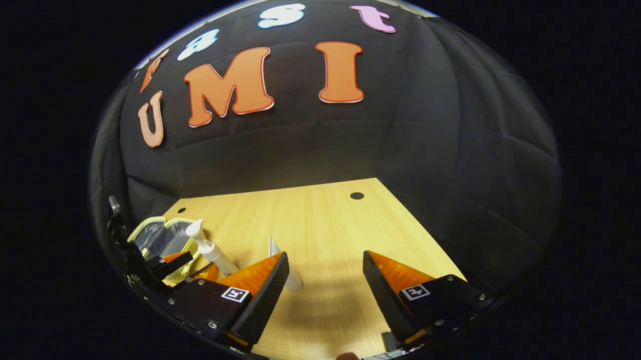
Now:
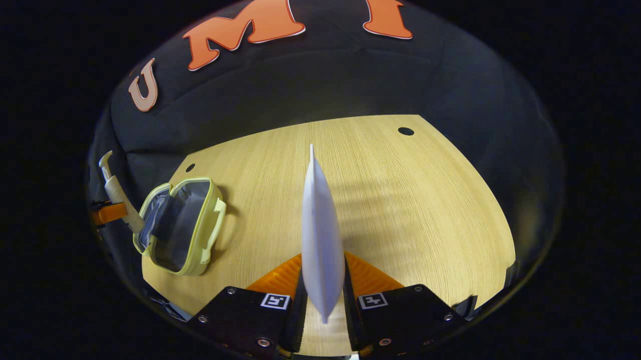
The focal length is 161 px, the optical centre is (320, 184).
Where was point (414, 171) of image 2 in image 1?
[354, 230]
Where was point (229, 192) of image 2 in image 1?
[211, 236]
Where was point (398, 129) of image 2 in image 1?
[351, 194]
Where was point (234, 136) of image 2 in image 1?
[220, 193]
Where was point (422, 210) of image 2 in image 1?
[353, 261]
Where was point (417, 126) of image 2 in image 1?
[369, 190]
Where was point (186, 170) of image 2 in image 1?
[178, 211]
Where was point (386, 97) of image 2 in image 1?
[342, 166]
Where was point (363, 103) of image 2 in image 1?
[323, 173]
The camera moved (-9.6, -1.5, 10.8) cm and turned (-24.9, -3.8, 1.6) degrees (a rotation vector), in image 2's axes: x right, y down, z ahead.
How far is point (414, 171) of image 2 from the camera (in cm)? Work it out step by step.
Same point in image 1: (354, 230)
Lens distortion: too large to triangulate
Estimated depth ~ 33.2 cm
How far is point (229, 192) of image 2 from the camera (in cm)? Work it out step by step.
Same point in image 1: (211, 236)
Lens distortion: too large to triangulate
Estimated depth ~ 39.0 cm
